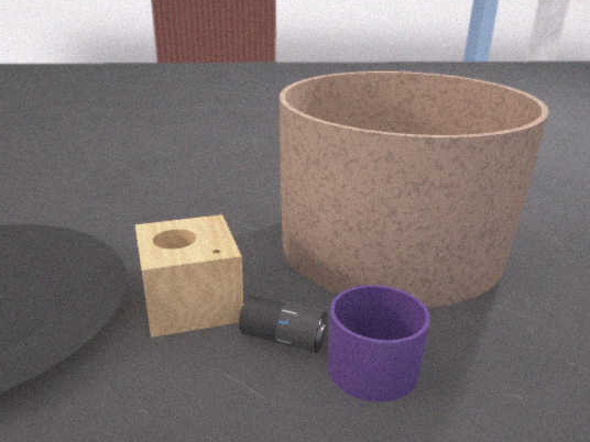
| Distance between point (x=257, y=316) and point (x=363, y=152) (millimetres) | 119 mm |
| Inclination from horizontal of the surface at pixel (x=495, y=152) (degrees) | 89° |
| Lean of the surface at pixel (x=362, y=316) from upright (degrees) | 1° |
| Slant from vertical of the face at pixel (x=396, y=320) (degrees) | 1° |
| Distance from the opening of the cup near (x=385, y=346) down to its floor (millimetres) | 38 mm |
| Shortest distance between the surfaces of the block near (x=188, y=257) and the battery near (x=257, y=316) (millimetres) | 6 mm |
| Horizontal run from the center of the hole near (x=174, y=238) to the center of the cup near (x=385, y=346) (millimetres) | 142 mm |
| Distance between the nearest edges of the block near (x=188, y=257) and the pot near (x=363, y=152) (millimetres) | 50 mm |
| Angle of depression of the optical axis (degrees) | 26° |
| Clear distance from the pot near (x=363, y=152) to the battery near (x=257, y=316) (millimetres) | 47 mm |
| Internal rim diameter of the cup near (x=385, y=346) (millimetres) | 50 mm |
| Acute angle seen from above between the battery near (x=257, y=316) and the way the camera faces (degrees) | 70° |
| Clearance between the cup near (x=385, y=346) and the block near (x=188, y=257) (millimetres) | 64 mm |
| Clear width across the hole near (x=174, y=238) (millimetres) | 28 mm |
